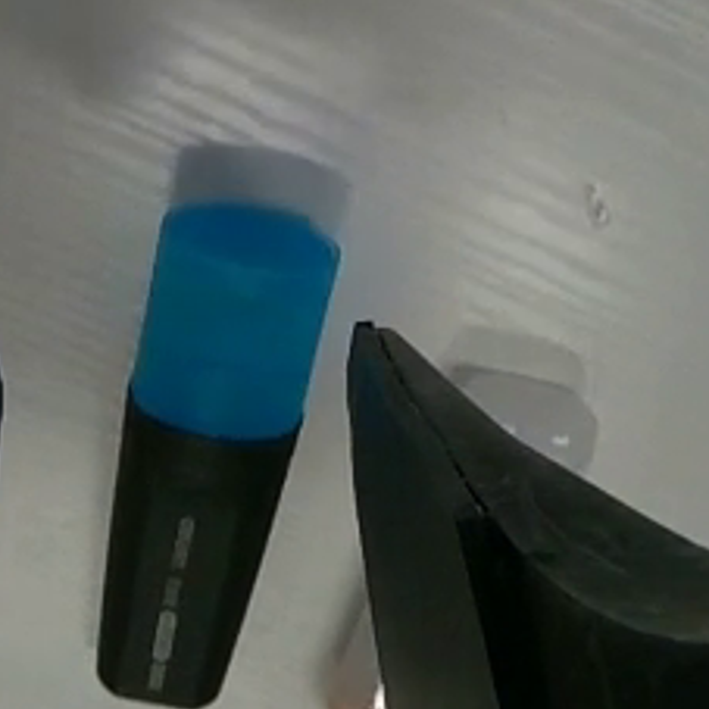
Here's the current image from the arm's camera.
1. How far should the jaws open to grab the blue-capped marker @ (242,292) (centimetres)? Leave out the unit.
2.5
